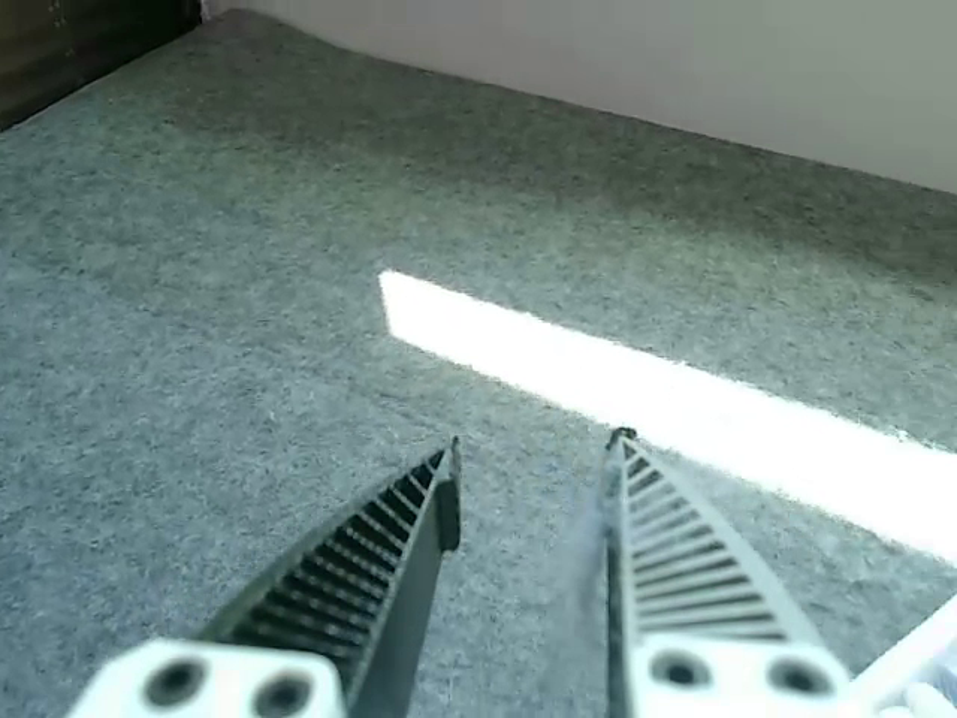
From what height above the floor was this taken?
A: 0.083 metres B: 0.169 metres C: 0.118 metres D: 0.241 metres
D
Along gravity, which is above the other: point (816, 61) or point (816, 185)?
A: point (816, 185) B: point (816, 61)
B
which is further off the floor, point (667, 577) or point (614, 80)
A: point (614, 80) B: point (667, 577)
B
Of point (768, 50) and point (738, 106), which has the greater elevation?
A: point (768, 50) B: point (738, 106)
A
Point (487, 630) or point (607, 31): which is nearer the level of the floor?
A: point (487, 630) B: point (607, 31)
A
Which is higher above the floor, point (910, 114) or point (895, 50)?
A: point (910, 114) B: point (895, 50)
B
